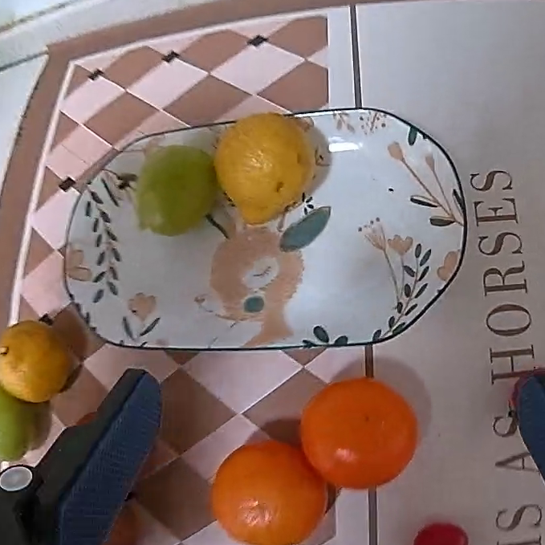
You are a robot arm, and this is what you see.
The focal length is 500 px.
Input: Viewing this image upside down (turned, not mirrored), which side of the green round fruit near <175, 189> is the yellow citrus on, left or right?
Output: left
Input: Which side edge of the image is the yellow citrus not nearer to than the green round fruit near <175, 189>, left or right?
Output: left
